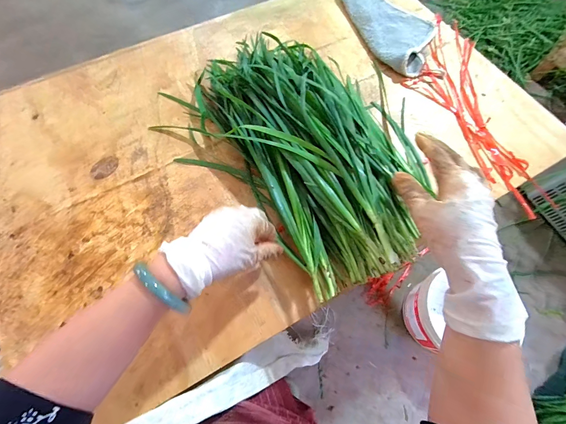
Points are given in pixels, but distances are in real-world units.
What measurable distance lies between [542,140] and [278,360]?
0.577 meters

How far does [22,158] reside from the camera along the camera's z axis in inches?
18.34

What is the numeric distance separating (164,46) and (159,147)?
0.251 metres

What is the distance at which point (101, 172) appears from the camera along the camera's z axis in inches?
17.86

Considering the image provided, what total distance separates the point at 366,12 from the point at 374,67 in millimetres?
146

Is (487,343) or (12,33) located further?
(12,33)

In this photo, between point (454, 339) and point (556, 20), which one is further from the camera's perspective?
point (556, 20)

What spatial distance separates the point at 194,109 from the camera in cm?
51.4

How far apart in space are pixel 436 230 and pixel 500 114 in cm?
42.6

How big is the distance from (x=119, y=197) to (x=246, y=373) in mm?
318

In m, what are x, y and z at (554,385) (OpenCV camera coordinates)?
(0.771, 0.492, 0.801)

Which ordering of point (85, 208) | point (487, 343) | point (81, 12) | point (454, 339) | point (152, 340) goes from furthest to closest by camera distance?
point (81, 12), point (85, 208), point (152, 340), point (454, 339), point (487, 343)

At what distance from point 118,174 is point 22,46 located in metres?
1.522

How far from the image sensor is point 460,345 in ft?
0.760

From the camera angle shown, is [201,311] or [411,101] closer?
[201,311]

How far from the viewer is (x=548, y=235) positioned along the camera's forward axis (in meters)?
1.007

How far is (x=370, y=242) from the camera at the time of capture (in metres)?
0.333

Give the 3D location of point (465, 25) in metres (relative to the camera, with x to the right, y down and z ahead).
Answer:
(0.922, -0.941, 1.425)

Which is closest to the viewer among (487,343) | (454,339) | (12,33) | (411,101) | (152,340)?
(487,343)

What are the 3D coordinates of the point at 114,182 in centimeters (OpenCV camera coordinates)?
(-26.7, -4.7, 44.7)

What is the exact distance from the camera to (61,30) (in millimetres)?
1384

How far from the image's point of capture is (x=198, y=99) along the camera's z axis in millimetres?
500

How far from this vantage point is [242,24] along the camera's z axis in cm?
59.4
